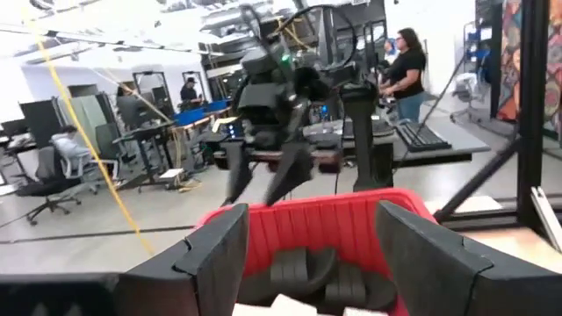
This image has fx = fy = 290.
| the point at (14,229) vs the point at (504,188) nearer | The point at (504,188) |
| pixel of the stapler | Not found |
